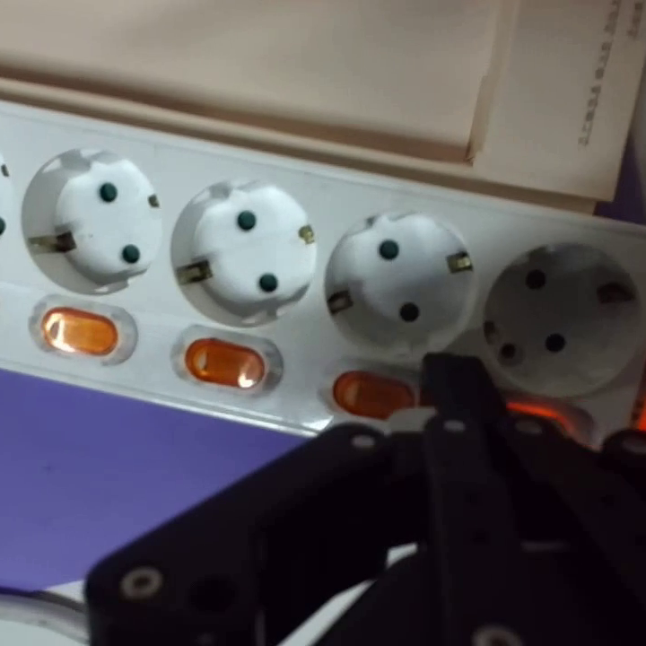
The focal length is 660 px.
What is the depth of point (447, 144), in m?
0.198
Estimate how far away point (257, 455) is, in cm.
22.3
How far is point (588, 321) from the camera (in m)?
0.183
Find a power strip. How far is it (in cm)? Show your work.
Position in the image: (168, 245)
Endpoints: (271, 426), (322, 165)
Apparent size = sqrt((322 - 271)^2 + (426 - 165)^2) = 266 px
Real size: about 7.2 cm
Depth = focal length * real size / apparent size = 660 * 7.2 / 266 = 17.9 cm
